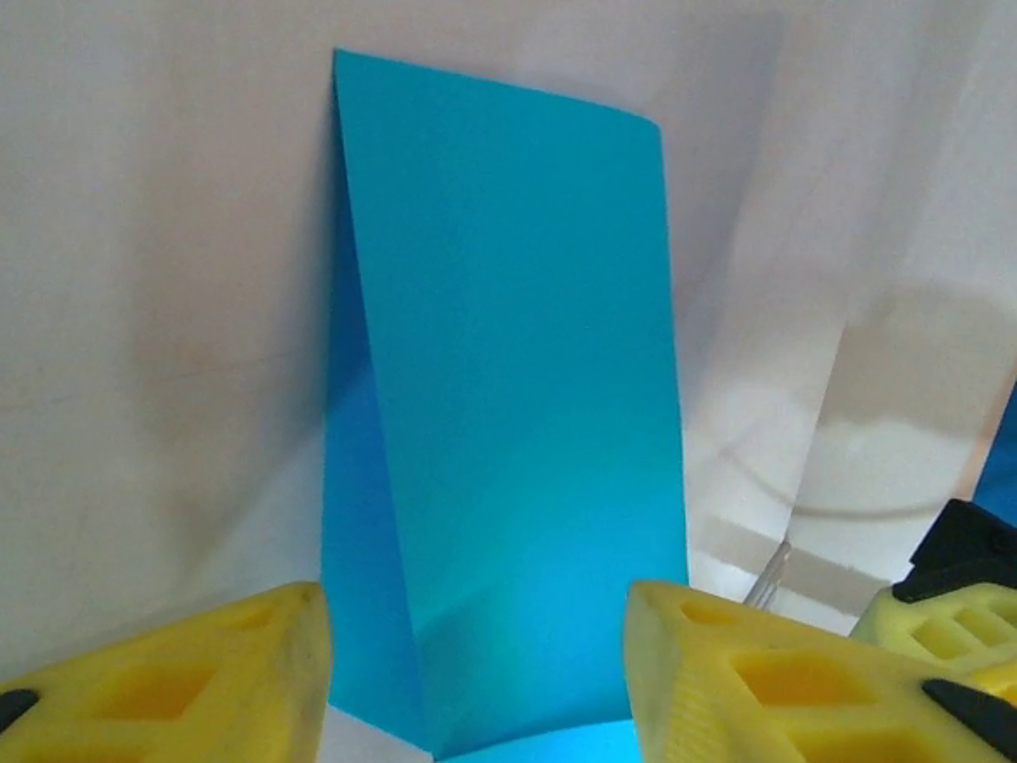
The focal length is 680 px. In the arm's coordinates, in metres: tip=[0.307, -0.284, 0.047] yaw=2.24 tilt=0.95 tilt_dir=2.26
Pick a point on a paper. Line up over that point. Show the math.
Paper: pixel (505, 485)
Where the gripper would land: (419, 586)
Offset right in the picture ≈ 0.021 m
Offset up in the picture ≈ 0.006 m
Picture right, in the arm's axes = (cos(yaw), sin(yaw)) = (cos(2.24), sin(2.24)) = (-0.620, 0.784)
Picture up, in the arm's axes = (-sin(yaw), cos(yaw)) = (-0.784, -0.620)
Move = offset right × picture right + offset up × picture up = 0.021 × (-0.620, 0.784) + 0.006 × (-0.784, -0.620) = (-0.018, 0.013) m
Target = tip + move = (0.307, -0.284) + (-0.018, 0.013) = (0.289, -0.271) m
Length of the move = √((-0.018)² + 0.013²) = 0.022 m
Already lined up (within 0.02 m)? 0.022 ≥ 0.02, so no
